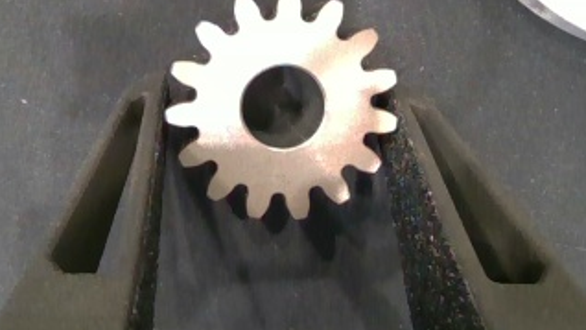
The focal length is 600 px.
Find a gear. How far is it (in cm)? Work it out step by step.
Location: (292, 47)
Endpoints: (177, 104), (371, 104)
Apparent size = 371 − 177 = 194 px
Real size ≈ 3.5 cm
Distance from the camera = focal length × real size / apparent size = 600 × 3.5 / 194 = 10.8 cm
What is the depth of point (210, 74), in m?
0.11
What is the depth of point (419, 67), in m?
0.13
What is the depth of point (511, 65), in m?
0.13
